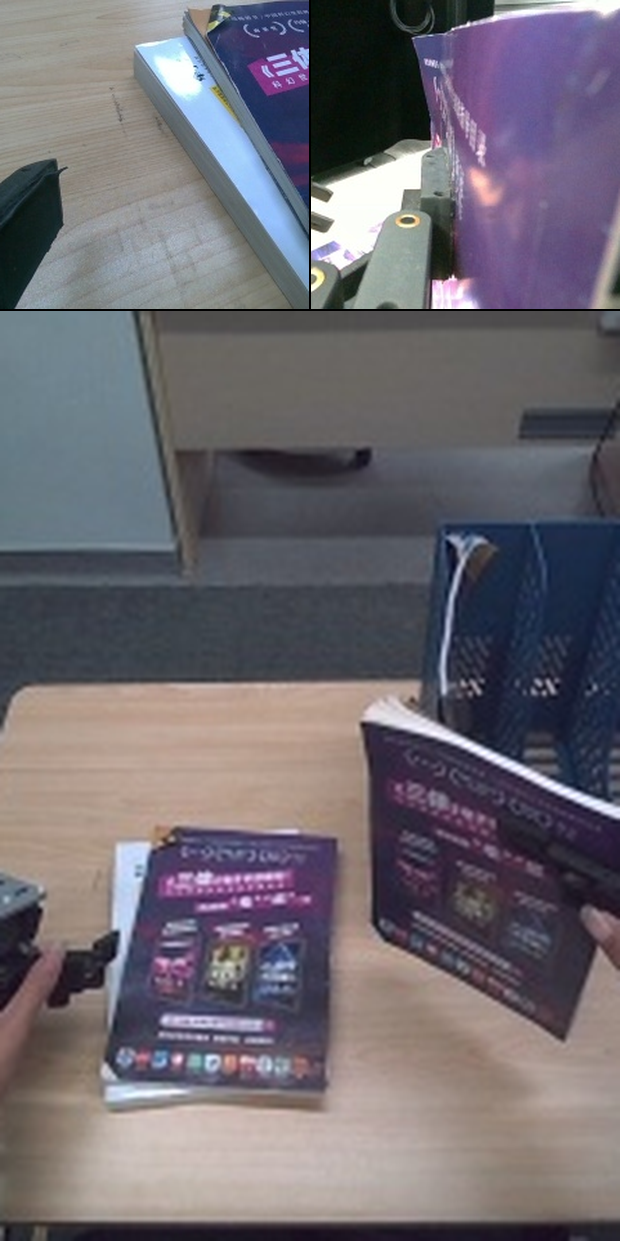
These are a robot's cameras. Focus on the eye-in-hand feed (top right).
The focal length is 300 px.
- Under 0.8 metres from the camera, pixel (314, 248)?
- Yes.
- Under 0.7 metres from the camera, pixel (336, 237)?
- Yes.
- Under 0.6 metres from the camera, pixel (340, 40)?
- No.
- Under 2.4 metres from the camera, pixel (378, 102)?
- Yes.
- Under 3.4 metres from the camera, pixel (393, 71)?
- Yes.
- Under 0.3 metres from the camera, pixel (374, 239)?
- No.
